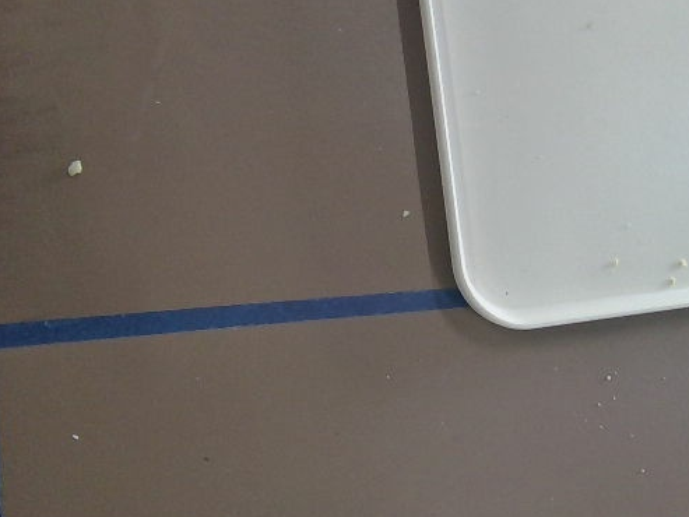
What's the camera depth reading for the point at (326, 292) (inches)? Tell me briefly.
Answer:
Depth: 11.6 inches.
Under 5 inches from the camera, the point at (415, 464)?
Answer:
no
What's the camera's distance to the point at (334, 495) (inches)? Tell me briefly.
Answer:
Roughly 11.2 inches.
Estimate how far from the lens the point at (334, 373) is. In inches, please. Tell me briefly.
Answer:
About 11.5 inches.
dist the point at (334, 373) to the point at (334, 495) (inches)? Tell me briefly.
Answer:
roughly 2.1 inches
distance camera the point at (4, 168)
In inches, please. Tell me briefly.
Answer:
Around 10.5 inches.
